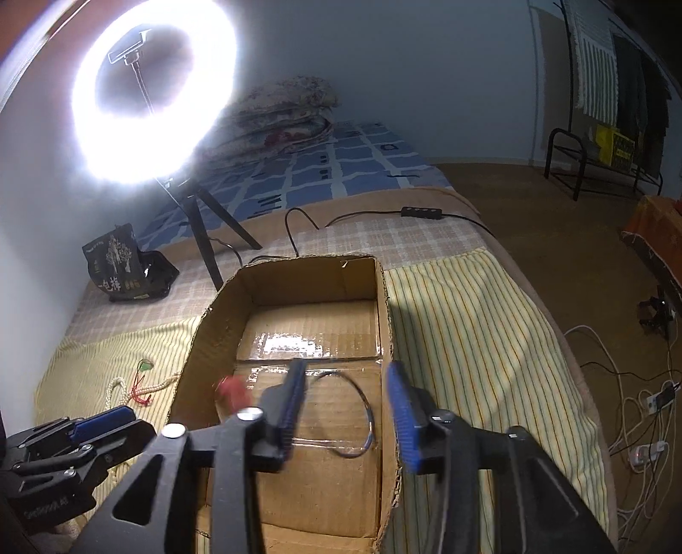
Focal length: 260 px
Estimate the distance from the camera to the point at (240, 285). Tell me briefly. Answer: About 11.1 in from the camera.
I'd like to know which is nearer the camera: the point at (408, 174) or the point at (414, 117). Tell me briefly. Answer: The point at (408, 174), it seems.
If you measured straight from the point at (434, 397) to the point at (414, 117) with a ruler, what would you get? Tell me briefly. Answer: 62.3 in or so.
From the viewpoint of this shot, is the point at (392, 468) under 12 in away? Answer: yes
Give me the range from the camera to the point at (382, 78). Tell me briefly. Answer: Around 42.1 in.
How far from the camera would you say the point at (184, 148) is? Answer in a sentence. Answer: The camera is 10.1 in from the point at (184, 148).
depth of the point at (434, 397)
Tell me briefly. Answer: Around 8.1 in.
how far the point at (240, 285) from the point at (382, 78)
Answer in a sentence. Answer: I get 57.9 in.
